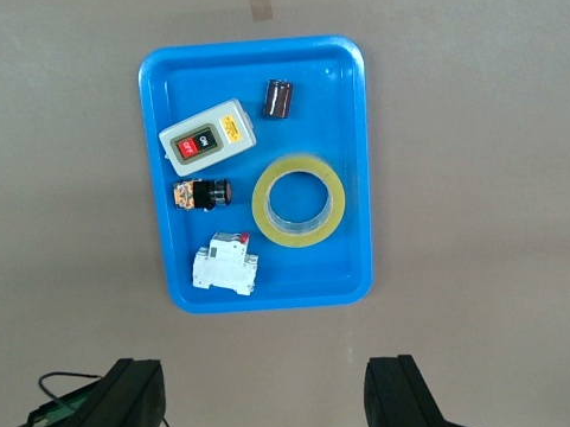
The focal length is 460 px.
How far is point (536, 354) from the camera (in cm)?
65.1
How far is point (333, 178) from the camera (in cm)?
53.8
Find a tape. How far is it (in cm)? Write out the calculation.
Pixel: (292, 234)
Edges: (298, 154), (298, 247)
Span in the image = 247 - 154 = 93 px
True span: about 11.2 cm
Depth = focal length * true span / span in the image = 460 * 11.2 / 93 = 55.4 cm
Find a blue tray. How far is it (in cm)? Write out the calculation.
Pixel: (186, 80)
Edges: (249, 42), (268, 308)
Span in the image = sqrt((268 - 249)^2 + (308 - 42)^2) = 267 px
True span: about 32.8 cm
Depth = focal length * true span / span in the image = 460 * 32.8 / 267 = 56.5 cm
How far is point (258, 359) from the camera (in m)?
0.650
